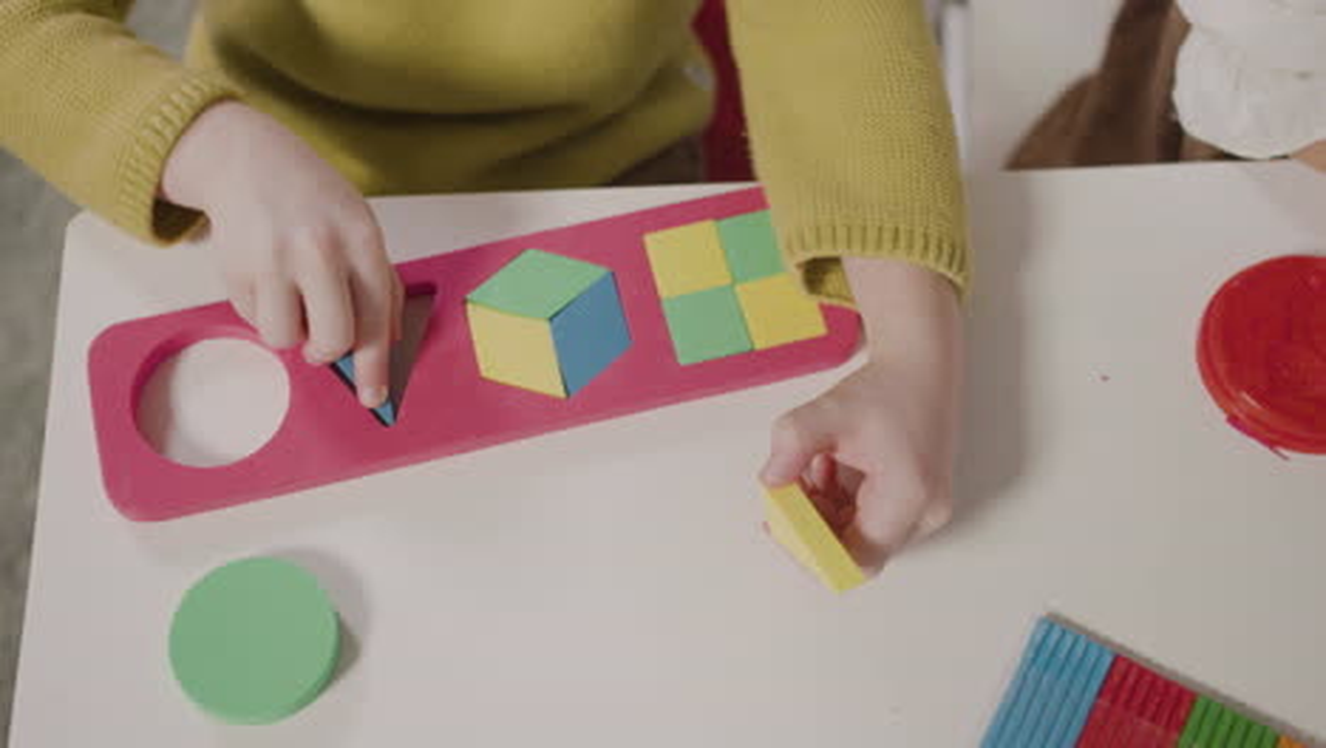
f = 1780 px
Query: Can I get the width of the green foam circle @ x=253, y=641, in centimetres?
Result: Probably around 6 cm.
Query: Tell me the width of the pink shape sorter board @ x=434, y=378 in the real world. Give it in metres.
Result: 0.08 m
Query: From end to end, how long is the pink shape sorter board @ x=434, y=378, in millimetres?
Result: It measures roughly 305 mm.
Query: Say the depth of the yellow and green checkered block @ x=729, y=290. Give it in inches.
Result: The yellow and green checkered block @ x=729, y=290 sits about 29 in away.
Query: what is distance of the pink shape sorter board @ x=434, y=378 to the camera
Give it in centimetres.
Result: I'd say 72 cm.
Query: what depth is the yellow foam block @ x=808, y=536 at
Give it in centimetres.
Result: The depth is 66 cm.
